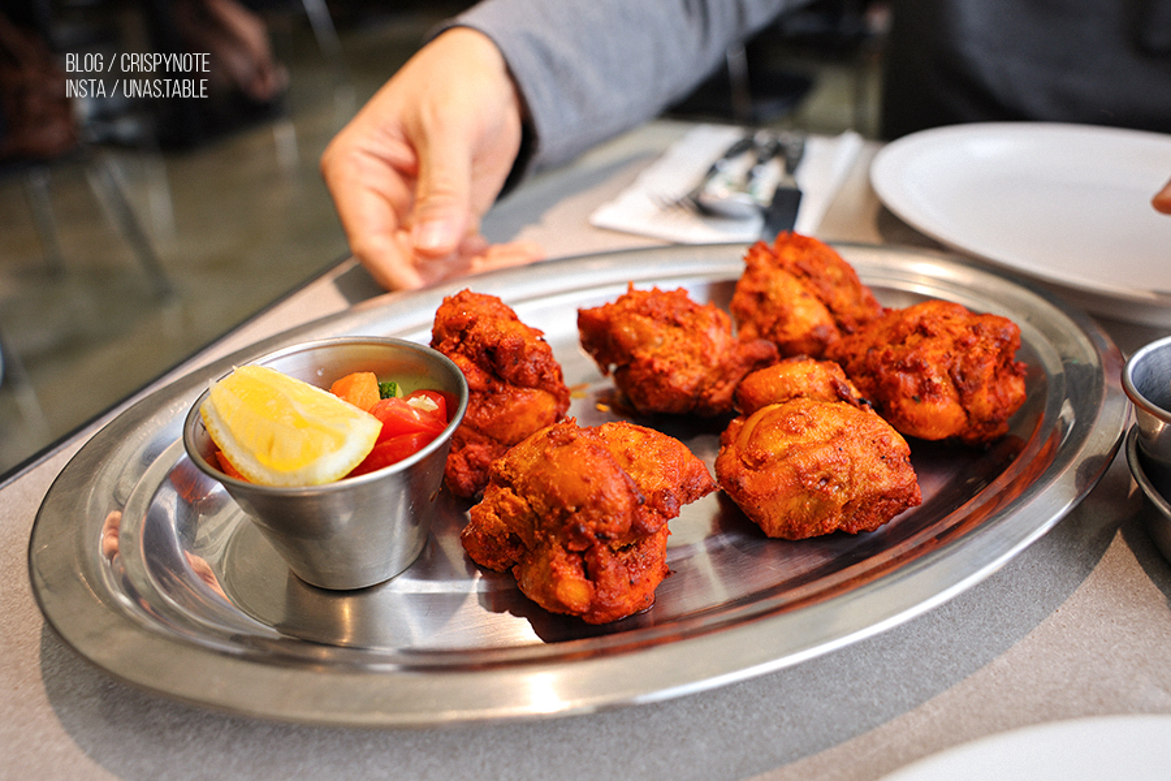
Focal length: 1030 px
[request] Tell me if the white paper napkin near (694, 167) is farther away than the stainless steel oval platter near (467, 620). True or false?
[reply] True.
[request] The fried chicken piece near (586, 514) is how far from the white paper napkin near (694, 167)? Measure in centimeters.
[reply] About 40.8 centimeters.
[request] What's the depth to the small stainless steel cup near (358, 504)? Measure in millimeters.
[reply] About 287 millimeters.
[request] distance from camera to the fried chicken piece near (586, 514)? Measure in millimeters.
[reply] About 290 millimeters.
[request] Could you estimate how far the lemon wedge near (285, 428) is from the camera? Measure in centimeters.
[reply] About 28.1 centimeters.
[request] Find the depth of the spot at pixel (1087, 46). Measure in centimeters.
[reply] About 64.5 centimeters.
